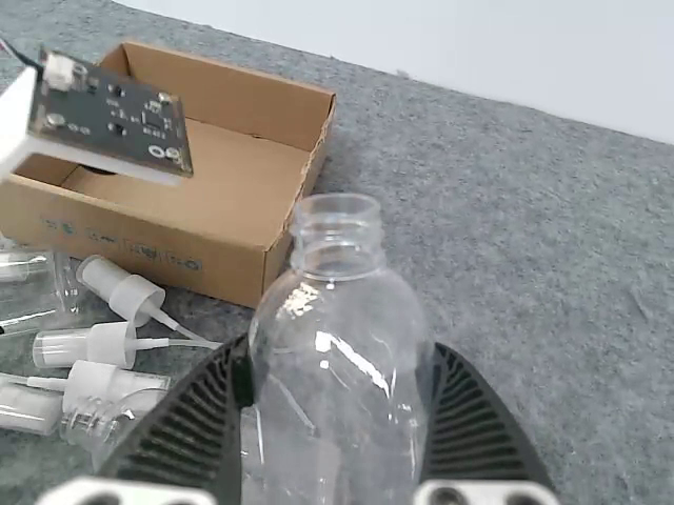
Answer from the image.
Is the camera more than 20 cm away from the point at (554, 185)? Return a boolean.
True
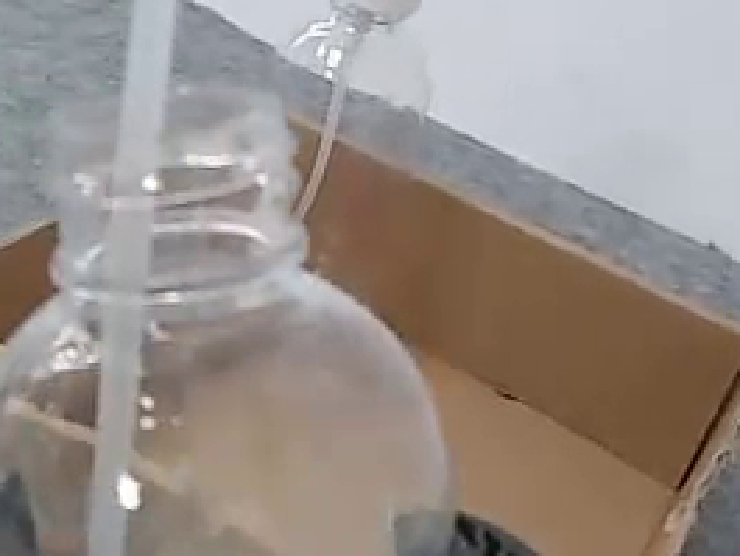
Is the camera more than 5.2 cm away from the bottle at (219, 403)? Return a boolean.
True
